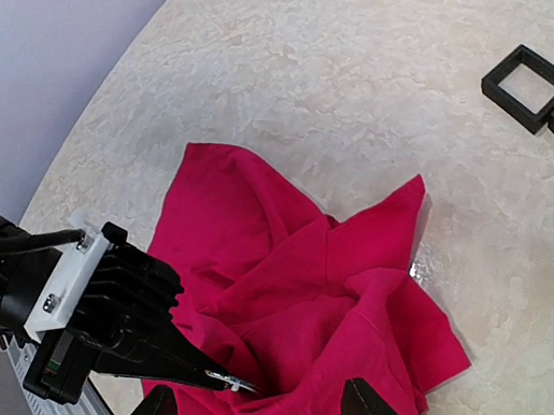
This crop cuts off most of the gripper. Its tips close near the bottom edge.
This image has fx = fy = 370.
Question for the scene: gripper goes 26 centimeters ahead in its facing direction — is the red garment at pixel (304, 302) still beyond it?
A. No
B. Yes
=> A.
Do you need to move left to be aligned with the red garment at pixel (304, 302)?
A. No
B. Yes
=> A.
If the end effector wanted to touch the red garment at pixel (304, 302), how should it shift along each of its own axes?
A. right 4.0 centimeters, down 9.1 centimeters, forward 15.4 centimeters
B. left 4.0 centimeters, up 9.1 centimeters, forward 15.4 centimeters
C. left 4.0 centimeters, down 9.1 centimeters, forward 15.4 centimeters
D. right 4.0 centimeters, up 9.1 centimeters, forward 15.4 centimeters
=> A.
